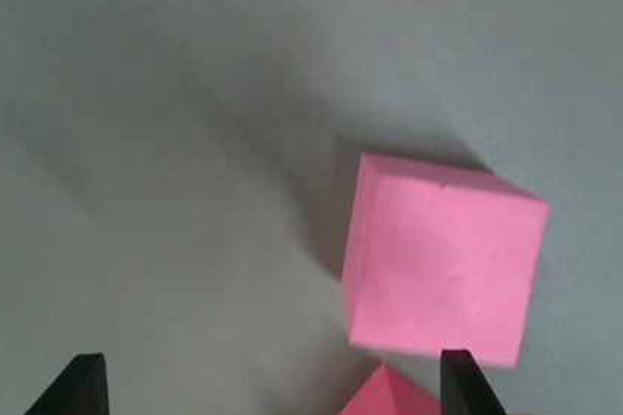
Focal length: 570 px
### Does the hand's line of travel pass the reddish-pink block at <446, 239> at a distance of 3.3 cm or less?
No.

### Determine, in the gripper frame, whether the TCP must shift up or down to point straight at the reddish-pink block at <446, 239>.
Up.

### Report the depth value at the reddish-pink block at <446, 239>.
18.9 cm.

